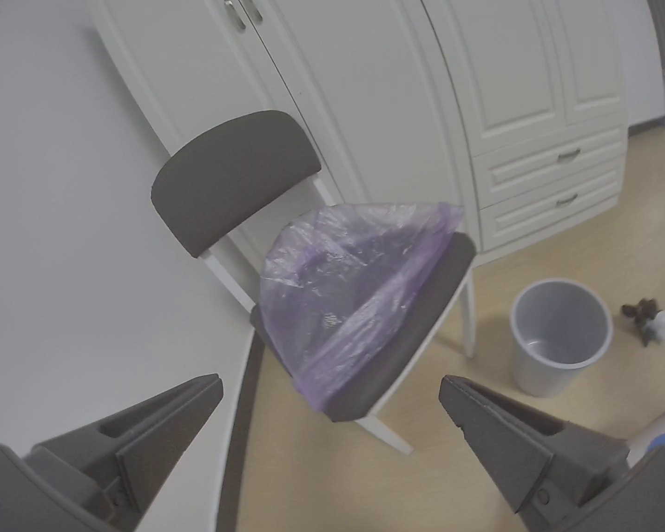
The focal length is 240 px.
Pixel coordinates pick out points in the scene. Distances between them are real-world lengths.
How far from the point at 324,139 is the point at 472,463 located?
2.971 ft

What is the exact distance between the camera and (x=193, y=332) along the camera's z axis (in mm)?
737

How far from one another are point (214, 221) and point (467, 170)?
0.696 m

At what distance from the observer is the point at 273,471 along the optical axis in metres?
0.612

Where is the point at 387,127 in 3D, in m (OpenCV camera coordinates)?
(0.146, -0.364, 0.570)

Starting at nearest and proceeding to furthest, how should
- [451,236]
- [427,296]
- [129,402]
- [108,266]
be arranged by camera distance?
1. [427,296]
2. [451,236]
3. [129,402]
4. [108,266]

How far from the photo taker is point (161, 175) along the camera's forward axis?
1.291 feet

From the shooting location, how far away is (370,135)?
58.4 cm

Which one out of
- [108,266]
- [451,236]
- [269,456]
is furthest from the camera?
[269,456]

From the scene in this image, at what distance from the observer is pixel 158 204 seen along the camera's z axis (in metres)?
0.397

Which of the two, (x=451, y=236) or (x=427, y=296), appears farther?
(x=451, y=236)

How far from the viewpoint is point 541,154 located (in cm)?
58.0

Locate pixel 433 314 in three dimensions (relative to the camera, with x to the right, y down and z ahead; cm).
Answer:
(14.5, 7.0, 33.0)

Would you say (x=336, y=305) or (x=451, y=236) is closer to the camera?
(x=336, y=305)

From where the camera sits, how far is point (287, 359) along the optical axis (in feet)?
1.024

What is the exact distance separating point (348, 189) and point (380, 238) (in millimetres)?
279

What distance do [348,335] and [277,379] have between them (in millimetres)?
752

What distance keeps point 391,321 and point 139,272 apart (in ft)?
2.412

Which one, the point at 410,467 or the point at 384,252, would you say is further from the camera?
the point at 410,467

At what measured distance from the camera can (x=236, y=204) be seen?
48.3 centimetres

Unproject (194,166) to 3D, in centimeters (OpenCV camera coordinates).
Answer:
(-27.8, -20.0, 42.2)

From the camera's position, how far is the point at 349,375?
29.1 cm

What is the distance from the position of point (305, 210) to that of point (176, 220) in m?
0.373
